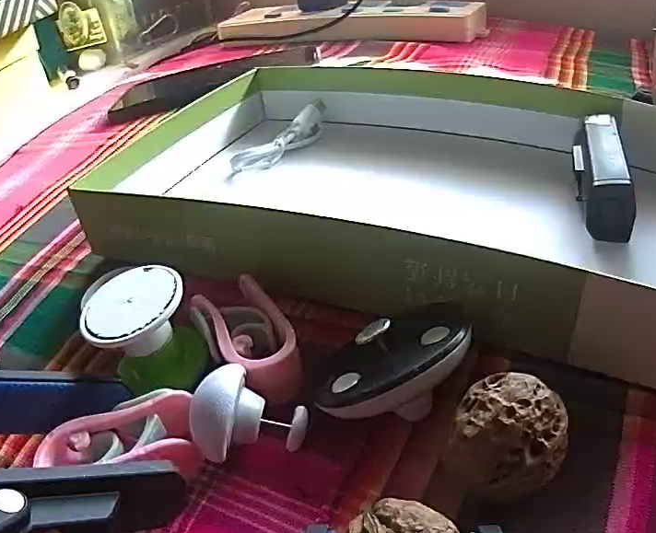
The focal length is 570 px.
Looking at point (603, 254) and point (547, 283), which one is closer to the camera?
point (547, 283)

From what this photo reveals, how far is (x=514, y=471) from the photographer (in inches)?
4.46

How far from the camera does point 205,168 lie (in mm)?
293

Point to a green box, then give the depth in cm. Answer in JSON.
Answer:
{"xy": [365, 253], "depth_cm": 16.6}

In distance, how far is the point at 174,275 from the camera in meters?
0.167

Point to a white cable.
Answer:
[279,140]

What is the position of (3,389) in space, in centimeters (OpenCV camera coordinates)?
(-9.1, 2.8, 13.6)

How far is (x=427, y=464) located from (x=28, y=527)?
98mm

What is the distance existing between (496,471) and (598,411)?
1.88 inches

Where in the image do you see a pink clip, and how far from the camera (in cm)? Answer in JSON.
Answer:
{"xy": [107, 442], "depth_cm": 14.9}

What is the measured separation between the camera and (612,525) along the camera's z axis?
114 millimetres

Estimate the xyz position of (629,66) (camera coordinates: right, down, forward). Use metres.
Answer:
(0.232, -0.176, 0.395)

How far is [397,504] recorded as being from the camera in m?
0.108

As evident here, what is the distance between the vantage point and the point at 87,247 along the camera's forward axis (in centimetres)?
25.9

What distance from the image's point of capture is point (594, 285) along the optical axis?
134 mm

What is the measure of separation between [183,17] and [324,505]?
0.689 meters

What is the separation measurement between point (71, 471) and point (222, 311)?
0.252ft

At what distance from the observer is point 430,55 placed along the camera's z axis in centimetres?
42.0

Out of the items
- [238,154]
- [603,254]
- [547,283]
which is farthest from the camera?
[238,154]

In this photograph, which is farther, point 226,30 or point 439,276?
point 226,30
